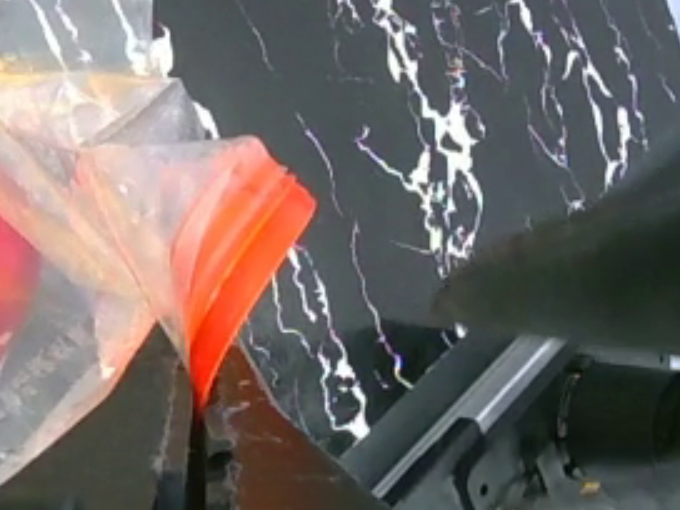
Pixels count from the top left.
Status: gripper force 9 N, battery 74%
Operator: the depth at the surface at (x=431, y=363) in cm? No need to be exact. Reply in plain English.
Robot: Close to 50 centimetres.
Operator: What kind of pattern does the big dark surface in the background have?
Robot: It has jagged white veins running across black, like marble.
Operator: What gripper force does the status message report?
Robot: The reported gripper force is 9 N.
Operator: Taking depth into account, what's the distance between the surface at (x=321, y=313) and the point at (x=248, y=246) in cm? No need to be exact. Reply in plain English.
Robot: About 32 centimetres apart.
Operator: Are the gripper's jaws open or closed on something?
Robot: Closed on something
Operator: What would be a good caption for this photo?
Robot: A gripper pinches the red edge of a clear plastic bag above a dark marbled surface.
Operator: How far off is the surface at (x=656, y=251) from whoever took this picture in cm? No need to be exact. Reply in plain English.
Robot: It's about 19 centimetres away.
Operator: For my depth test, please say which of the point at (x=248, y=246) and the surface at (x=448, y=396) is the farther object. Reply in plain English.
Robot: Looks like the surface at (x=448, y=396).
